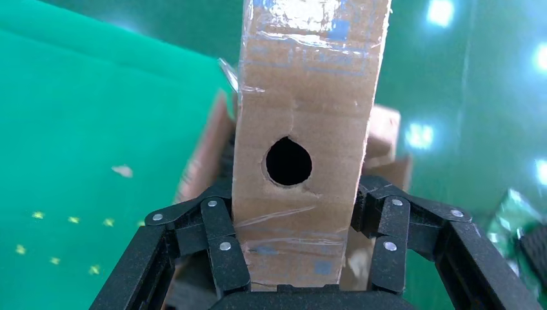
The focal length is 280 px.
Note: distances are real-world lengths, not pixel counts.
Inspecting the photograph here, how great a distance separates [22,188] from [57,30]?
0.314m

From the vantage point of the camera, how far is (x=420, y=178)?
62.3 cm

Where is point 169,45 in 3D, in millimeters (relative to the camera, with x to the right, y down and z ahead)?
(-217, -231, 575)

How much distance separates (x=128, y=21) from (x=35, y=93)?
0.748ft

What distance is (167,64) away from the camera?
57.3 centimetres

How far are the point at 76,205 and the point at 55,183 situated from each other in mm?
57

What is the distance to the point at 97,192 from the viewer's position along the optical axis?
540mm

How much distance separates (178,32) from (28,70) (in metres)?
0.293

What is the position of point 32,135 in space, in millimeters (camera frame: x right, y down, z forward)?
(-464, -42, 532)

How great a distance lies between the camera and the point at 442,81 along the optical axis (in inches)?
25.45

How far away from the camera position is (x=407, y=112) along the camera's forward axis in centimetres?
63.2

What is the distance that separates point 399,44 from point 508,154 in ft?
1.185

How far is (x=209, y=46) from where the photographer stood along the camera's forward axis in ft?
1.947

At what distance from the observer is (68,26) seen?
21.78 inches

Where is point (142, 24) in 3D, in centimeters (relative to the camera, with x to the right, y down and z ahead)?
(-27.6, -27.7, 57.9)

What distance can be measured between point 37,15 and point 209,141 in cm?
46.5

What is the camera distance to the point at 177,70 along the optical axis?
0.575 metres

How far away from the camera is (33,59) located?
0.541 m
